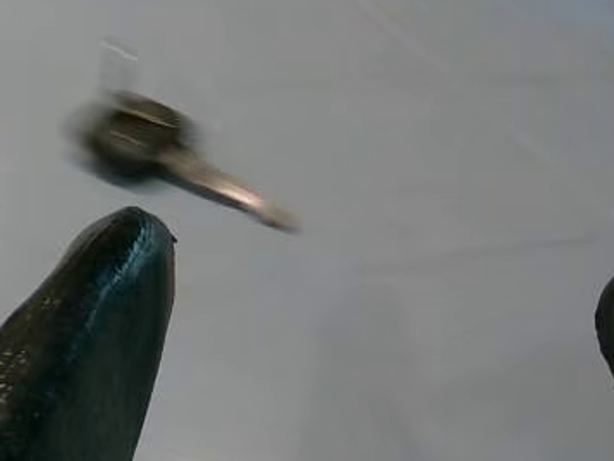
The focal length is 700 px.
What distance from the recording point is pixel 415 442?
0.602 feet

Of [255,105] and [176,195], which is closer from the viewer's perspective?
[176,195]

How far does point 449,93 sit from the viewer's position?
356 mm

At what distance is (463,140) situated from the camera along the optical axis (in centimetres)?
32.0

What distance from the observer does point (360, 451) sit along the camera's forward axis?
17.9 cm

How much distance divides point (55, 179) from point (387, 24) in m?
0.237

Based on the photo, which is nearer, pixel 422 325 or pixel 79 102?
pixel 422 325

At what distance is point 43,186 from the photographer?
23.8 centimetres

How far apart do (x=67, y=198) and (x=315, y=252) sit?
0.086m

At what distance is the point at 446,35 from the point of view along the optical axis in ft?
1.363

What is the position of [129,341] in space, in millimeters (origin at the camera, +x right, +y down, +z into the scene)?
(-21, 13, 84)

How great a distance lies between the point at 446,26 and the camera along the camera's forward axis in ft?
1.394

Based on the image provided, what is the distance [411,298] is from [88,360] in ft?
0.555

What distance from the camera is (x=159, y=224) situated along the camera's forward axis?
0.100 meters

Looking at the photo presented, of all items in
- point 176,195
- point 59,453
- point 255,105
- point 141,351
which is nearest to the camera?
point 59,453

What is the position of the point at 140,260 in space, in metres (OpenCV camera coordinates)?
(-0.021, 0.004, 0.089)

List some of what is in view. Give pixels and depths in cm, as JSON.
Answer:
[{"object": "key", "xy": [150, 145], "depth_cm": 24.8}]

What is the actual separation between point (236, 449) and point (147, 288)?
9.6cm
